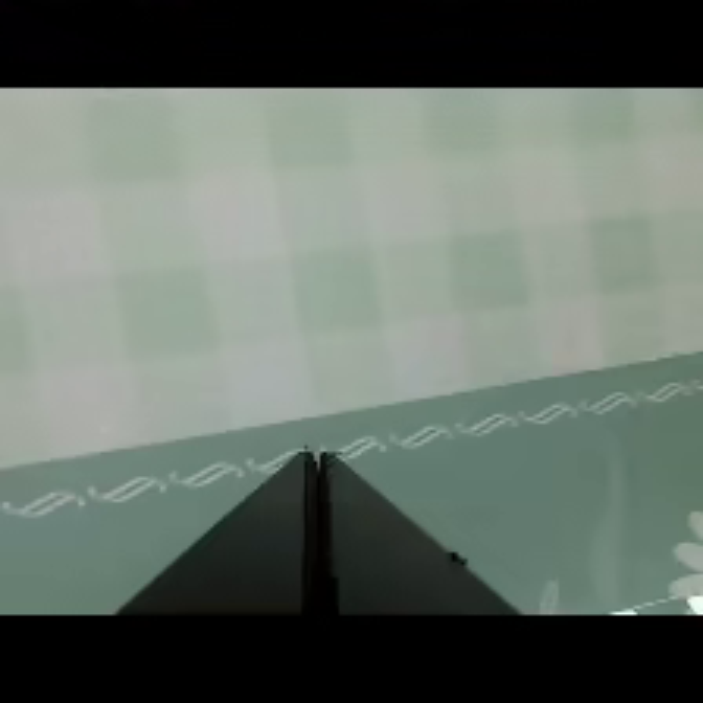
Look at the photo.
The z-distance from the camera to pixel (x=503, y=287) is 36.8 centimetres.
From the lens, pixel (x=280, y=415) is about 34.2 centimetres away.
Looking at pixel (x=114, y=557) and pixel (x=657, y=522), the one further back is pixel (x=657, y=522).
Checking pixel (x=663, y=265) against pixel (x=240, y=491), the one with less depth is pixel (x=240, y=491).
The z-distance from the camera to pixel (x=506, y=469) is 37.4 centimetres.
